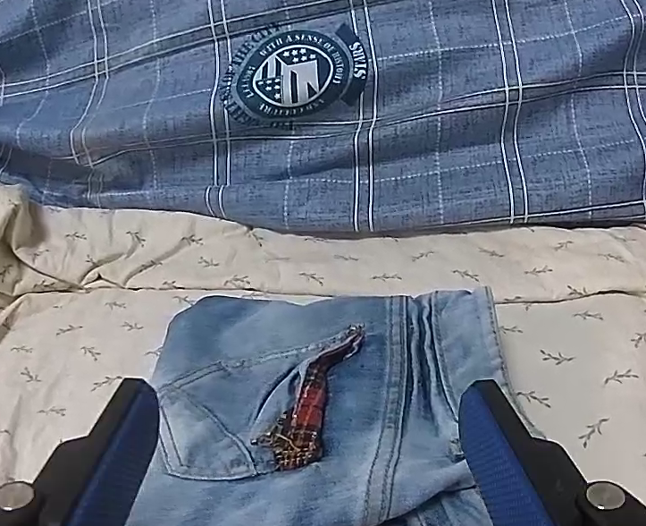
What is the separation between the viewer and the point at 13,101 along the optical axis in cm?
59.4

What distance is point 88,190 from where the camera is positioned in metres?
0.598

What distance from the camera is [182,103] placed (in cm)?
55.3

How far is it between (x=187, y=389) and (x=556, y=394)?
0.820 ft

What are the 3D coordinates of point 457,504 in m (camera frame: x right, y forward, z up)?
(0.064, 0.235, -0.114)

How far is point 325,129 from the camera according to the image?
56.5 cm

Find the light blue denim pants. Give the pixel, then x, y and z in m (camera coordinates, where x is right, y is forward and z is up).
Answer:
[322,448], at (0.000, 0.262, -0.092)

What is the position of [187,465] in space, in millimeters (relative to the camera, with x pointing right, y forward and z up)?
(-72, 274, -109)

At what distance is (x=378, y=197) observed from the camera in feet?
1.823

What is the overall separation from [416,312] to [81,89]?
1.598 ft

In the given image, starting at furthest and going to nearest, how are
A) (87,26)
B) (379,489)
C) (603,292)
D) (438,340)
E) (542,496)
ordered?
(87,26)
(603,292)
(438,340)
(379,489)
(542,496)

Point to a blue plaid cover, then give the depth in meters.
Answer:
[384, 55], 0.551 meters

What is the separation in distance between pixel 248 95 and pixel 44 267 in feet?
0.933

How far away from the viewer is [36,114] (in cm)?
57.8

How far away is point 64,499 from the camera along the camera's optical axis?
0.079 meters

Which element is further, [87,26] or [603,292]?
[87,26]

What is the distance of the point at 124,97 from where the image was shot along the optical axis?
57.7 cm

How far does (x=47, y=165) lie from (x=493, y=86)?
0.505 metres

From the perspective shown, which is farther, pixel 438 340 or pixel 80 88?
pixel 80 88

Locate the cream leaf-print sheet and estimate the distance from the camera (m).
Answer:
[608,377], 0.352 m
